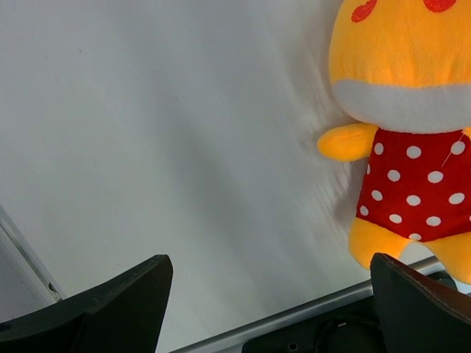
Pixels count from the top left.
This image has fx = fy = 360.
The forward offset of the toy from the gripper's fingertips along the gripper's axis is 8.5 cm.
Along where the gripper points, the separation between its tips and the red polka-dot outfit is 7.1 cm.
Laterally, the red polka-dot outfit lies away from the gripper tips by 9.6 cm to the right.
